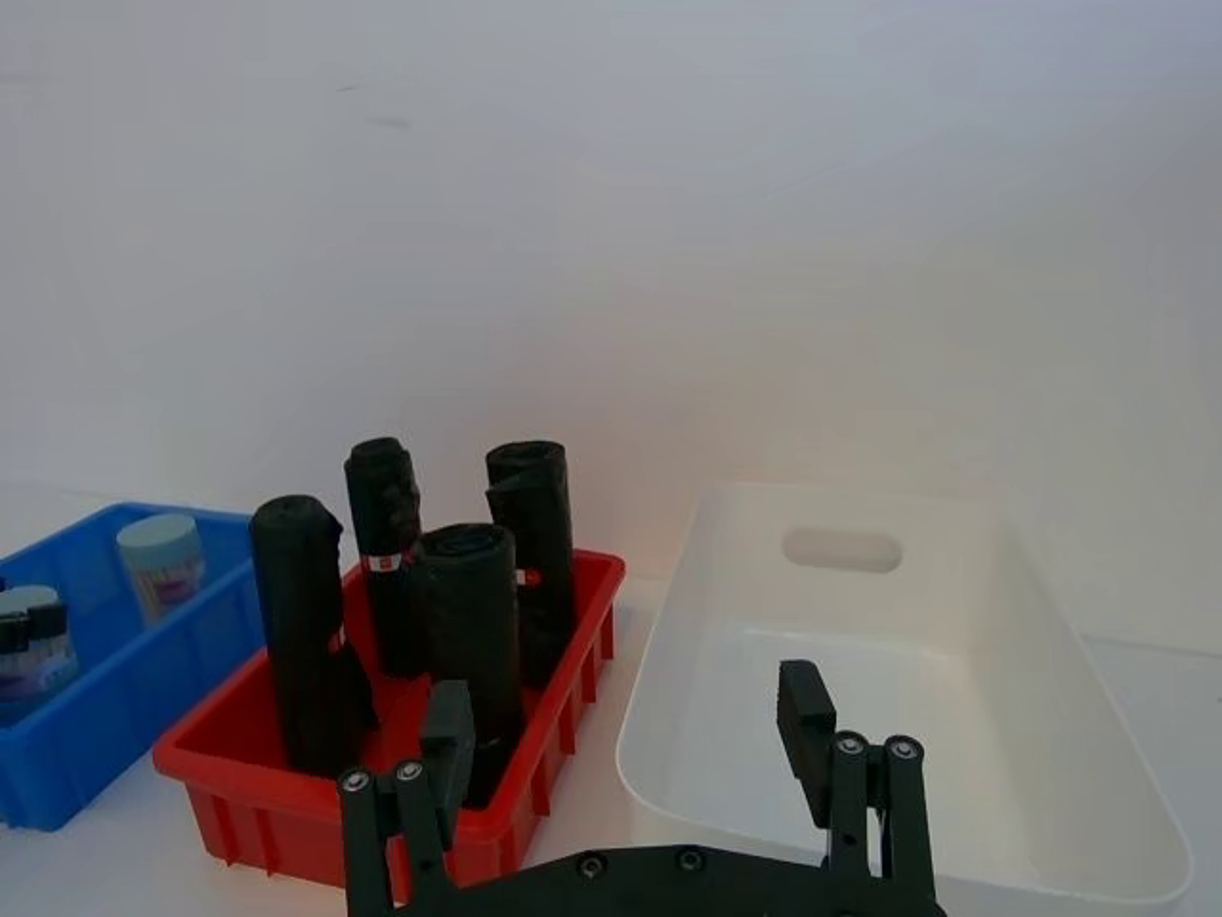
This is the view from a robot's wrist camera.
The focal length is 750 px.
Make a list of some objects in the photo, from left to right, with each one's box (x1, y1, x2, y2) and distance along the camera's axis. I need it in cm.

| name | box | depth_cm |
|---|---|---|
| blue plastic bin | [0, 502, 263, 831] | 42.7 |
| small plastic jar | [0, 585, 78, 724] | 43.7 |
| small plastic jar | [116, 514, 204, 625] | 51.2 |
| red plastic bin | [153, 550, 624, 900] | 38.4 |
| black plastic bag roll | [250, 497, 376, 778] | 39.4 |
| black plastic bag roll | [344, 437, 428, 676] | 45.0 |
| black plastic bag roll | [412, 523, 525, 808] | 33.1 |
| black plastic bag roll | [485, 441, 577, 688] | 43.0 |
| white plastic bin | [617, 485, 1191, 917] | 50.8 |

